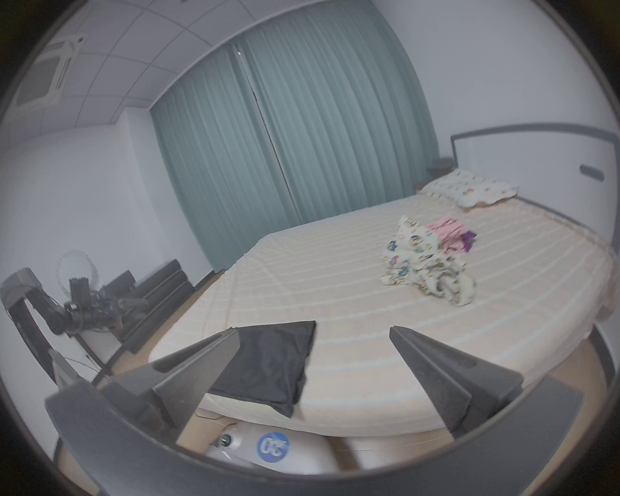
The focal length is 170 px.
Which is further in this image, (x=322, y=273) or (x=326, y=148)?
(x=326, y=148)

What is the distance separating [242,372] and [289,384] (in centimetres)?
13.9

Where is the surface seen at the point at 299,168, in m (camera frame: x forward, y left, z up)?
(1.679, 0.106, 0.852)

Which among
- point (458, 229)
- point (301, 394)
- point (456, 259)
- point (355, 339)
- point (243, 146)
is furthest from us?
point (243, 146)

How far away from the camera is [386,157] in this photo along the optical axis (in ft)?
4.909

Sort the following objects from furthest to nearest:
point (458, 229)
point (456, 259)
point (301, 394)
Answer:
point (458, 229), point (456, 259), point (301, 394)

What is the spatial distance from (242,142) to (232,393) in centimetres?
211.0

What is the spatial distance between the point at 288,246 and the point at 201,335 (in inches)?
30.78

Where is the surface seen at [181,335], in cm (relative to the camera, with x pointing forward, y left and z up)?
(55.9, 55.2, -37.5)

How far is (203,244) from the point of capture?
2321 millimetres

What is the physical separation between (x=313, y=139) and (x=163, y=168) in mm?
2175

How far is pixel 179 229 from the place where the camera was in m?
1.997

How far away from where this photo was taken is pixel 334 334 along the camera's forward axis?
41.2 centimetres

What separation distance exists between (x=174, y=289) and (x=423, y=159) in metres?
3.348

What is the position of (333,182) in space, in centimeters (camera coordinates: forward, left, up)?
(169.5, -25.4, 69.7)

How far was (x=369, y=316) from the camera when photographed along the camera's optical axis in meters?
0.424

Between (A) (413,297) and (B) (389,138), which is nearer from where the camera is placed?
(A) (413,297)

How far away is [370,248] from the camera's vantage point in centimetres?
75.8

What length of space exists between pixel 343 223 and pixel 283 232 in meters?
0.650

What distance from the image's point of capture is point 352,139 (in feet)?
4.831

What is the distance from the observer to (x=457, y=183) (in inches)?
35.81

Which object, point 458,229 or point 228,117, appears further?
point 228,117

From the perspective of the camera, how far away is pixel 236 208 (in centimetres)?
199.9
